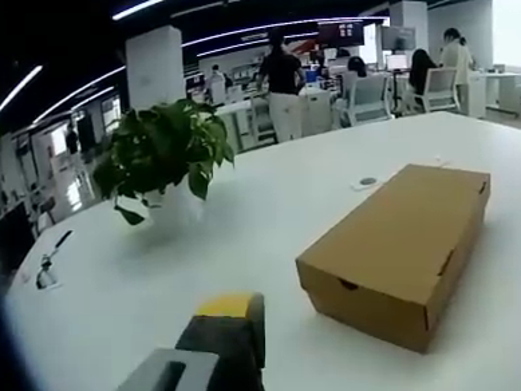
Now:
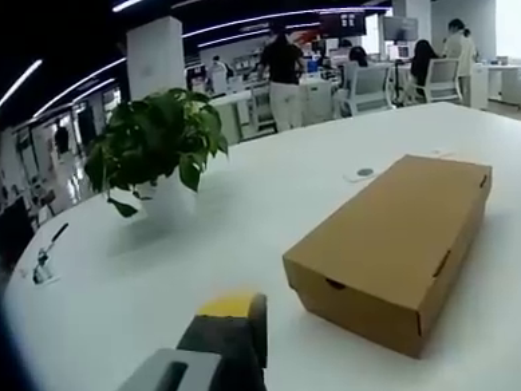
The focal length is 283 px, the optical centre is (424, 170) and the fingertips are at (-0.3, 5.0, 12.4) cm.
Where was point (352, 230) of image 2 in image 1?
[362, 235]
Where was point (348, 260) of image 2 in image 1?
[360, 262]
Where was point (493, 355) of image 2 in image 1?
[495, 350]
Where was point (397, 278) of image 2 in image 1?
[406, 277]
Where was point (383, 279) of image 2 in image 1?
[392, 278]
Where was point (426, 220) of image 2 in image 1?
[431, 224]
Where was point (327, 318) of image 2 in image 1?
[336, 317]
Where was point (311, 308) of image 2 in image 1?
[319, 308]
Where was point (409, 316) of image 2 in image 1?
[417, 312]
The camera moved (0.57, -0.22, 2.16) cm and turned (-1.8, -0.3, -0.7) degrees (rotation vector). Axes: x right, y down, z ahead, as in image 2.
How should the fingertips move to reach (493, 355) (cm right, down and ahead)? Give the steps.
Match in image 1: (495, 350)
Lens distortion: too large to triangulate
Depth ≈ 24.1 cm
Right of the camera ≈ 7.1 cm
Down from the camera ≈ 19.1 cm
From the fingertips = (right, down, depth) - fingertips = (7.1, 19.1, 24.1) - (-0.3, 5.0, 12.4) = (7.4, 14.1, 11.7) cm
Between the fingers? no
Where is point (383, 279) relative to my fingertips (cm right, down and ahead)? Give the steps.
Match in image 1: (392, 278)
Lens distortion: small
With the camera's turn undone = (392, 278) rotated by (1.8, 0.3, 0.7) degrees = (393, 267)
Shift in y = 267 - 279 = -12 px
Pixels from centre = 267 - 170 = 97 px
Depth = (focal length * move down - pixels from centre * move ahead) / shift = (283 * (-0.22) - 97 * 2.16) / (-12) = (-62.26 - 209.52) / (-12) = -271.78 / (-12) = 22.6 cm
Right of the camera ≈ -3.5 cm
Down from the camera ≈ 9.3 cm
From the fingertips = (right, down, depth) - fingertips = (-3.5, 9.3, 22.6) - (-0.3, 5.0, 12.4) = (-3.2, 4.3, 10.2) cm
Between the fingers? no
